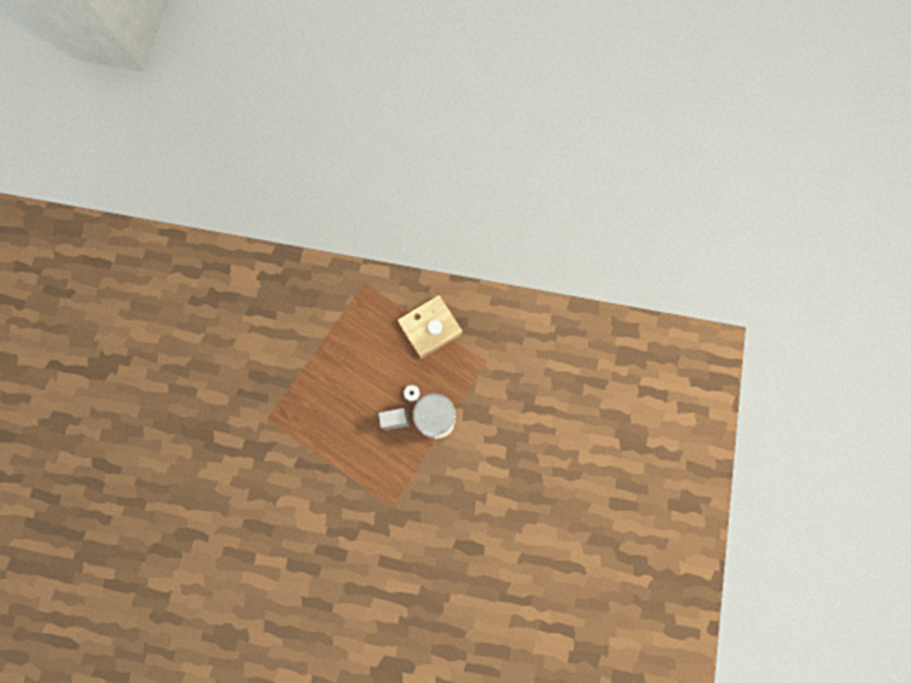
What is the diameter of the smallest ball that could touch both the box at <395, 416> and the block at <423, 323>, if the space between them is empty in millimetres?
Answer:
98
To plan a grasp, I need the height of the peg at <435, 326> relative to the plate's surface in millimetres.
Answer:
13
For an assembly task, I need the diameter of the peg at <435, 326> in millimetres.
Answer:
23
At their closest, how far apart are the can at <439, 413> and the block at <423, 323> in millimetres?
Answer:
80
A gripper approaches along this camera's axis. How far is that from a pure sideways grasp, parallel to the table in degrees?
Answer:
78
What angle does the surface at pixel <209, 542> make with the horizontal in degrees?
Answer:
0
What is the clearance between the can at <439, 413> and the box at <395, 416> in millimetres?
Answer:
15
